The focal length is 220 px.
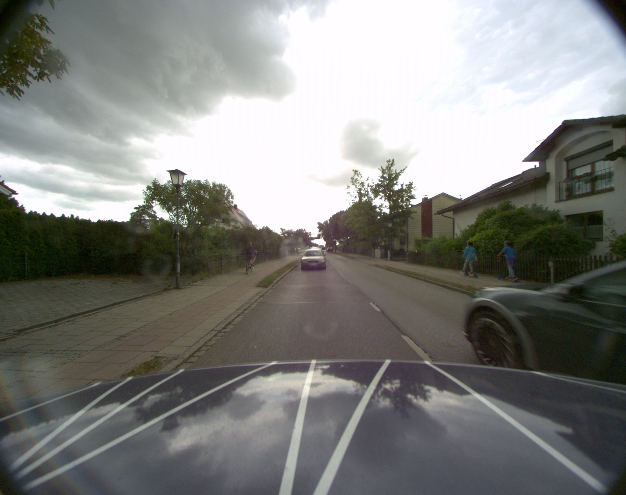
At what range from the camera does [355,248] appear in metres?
47.4

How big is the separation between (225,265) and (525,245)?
14213 mm

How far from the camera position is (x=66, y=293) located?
282 inches

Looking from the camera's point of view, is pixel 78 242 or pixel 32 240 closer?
pixel 32 240

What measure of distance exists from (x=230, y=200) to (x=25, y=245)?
4867 centimetres

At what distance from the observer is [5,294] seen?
667 cm

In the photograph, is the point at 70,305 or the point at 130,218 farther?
the point at 130,218

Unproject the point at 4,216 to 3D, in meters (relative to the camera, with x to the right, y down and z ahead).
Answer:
(-11.63, -1.25, 8.25)

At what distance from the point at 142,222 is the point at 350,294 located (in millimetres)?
50543

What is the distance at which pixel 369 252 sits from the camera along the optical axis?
111ft

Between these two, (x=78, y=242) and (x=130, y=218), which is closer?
(x=78, y=242)

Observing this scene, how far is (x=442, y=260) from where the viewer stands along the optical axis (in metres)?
13.9

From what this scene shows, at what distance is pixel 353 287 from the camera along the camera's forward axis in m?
9.00

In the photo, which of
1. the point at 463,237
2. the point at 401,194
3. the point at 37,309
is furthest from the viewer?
the point at 401,194

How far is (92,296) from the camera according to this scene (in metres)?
6.86

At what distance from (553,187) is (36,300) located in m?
21.0

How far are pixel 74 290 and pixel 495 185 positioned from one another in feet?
96.3

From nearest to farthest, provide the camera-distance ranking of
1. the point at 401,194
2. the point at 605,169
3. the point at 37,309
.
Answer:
1. the point at 37,309
2. the point at 605,169
3. the point at 401,194

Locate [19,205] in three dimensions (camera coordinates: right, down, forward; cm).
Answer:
(-3155, -476, 2352)

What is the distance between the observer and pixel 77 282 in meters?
8.93

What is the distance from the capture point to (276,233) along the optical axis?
3081 cm

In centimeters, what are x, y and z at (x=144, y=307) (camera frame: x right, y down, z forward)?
(-467, 158, 603)

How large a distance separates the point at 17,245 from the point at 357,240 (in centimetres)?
4844
